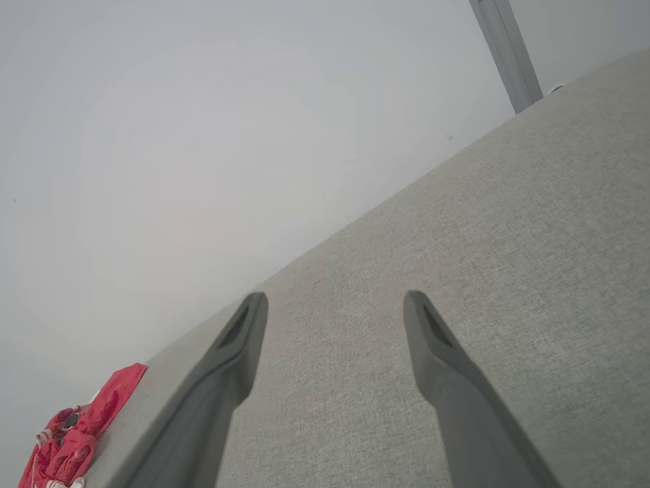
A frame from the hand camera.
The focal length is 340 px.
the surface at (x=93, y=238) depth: 633 millimeters
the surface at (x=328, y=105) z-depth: 520 millimeters
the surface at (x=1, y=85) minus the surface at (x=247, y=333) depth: 411 millimeters
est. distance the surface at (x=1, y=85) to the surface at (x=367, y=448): 708 millimeters
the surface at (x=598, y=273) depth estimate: 187 millimeters
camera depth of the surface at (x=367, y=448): 203 millimeters
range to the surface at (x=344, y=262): 360 millimeters
